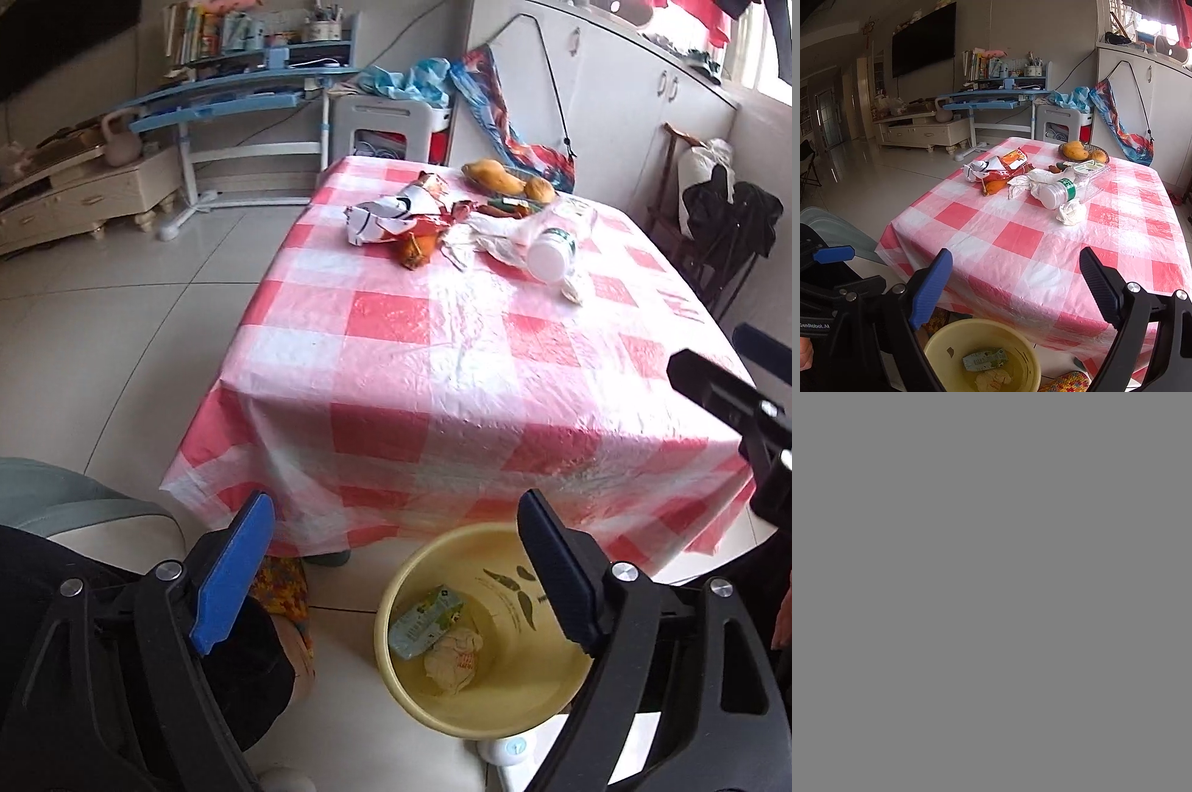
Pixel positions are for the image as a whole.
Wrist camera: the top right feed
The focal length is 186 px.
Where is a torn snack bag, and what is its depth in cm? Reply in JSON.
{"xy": [999, 169], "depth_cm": 33.5}
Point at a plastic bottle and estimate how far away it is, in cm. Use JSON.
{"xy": [1064, 190], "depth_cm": 28.1}
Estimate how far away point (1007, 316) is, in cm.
23.5
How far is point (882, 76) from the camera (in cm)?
185.3
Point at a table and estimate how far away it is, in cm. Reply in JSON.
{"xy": [1016, 250], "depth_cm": 23.6}
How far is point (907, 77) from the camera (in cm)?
172.6
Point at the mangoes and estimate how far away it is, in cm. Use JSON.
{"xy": [1076, 151], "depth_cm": 45.1}
